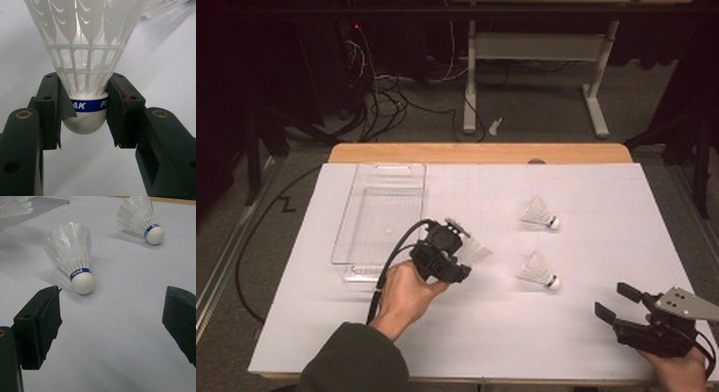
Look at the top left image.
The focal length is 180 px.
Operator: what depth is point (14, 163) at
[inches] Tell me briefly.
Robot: Point (14, 163) has a depth from the camera of 2.0 inches.
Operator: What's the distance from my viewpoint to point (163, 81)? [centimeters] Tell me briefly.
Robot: The camera is separated from point (163, 81) by 18.3 centimeters.
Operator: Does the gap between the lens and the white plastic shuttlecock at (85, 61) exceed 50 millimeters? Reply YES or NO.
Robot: YES
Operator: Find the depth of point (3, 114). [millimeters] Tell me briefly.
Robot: Measured from the camera, point (3, 114) is 140 millimeters away.
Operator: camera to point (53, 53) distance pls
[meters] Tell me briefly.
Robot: Measured from the camera, point (53, 53) is 0.084 meters away.
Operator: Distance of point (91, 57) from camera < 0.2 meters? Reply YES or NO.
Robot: YES
